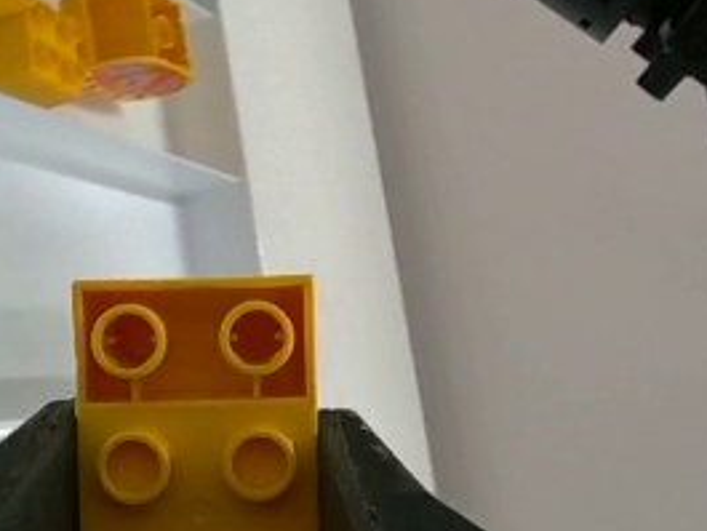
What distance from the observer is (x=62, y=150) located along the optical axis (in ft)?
1.233

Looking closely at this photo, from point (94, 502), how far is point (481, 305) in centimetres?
72.4

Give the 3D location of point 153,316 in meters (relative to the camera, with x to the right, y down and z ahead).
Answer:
(-0.025, 0.006, 0.130)

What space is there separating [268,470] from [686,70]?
0.211 m

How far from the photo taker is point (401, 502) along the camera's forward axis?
0.105 metres

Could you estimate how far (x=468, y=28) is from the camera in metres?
0.864

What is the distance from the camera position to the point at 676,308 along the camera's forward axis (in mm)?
792

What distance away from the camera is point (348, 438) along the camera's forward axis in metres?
0.127

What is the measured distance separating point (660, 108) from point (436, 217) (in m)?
0.187

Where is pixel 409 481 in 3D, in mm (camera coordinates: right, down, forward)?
(6, 23, 111)

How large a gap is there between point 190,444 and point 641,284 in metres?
0.712

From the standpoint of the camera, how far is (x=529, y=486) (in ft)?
2.670

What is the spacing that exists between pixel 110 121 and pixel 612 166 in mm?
479

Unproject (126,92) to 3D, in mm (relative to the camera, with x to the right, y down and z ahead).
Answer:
(-94, -71, 426)

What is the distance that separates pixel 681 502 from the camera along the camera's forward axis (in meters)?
0.778

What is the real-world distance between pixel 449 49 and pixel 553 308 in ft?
0.744

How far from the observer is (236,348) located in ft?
0.443

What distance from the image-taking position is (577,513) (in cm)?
80.1
